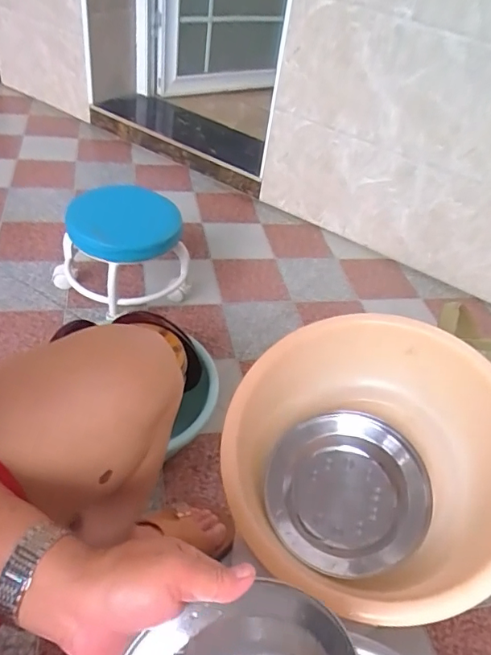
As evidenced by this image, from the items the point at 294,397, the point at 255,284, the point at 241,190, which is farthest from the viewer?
the point at 241,190

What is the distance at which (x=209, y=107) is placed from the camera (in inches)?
79.21

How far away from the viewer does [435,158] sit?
121.7cm

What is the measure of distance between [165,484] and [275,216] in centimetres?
96.1

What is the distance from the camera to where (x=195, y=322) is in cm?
120.3

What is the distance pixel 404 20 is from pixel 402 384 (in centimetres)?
90.0

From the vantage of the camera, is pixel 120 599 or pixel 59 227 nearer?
pixel 120 599

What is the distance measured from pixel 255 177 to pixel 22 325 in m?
0.895

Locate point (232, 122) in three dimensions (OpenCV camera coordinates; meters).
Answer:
(-0.051, -0.793, 1.924)

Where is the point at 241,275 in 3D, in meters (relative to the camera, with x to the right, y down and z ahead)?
(-0.010, -0.143, 1.369)

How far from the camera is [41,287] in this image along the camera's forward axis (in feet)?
4.004

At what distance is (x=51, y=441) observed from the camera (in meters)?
0.407

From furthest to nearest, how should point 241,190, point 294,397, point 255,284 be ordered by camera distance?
point 241,190, point 255,284, point 294,397

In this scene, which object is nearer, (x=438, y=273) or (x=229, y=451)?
(x=229, y=451)

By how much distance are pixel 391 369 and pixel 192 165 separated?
1.328 meters

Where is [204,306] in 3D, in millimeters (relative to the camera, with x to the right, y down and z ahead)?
(-100, -51, 1226)

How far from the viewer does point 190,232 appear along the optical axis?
4.772ft

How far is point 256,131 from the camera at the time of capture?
1.836 metres

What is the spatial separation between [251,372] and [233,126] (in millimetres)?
1564

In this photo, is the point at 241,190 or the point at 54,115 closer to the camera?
the point at 241,190

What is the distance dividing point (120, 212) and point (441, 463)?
0.869 meters

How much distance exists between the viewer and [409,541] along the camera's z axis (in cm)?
50.6

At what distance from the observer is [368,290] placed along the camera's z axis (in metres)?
1.395
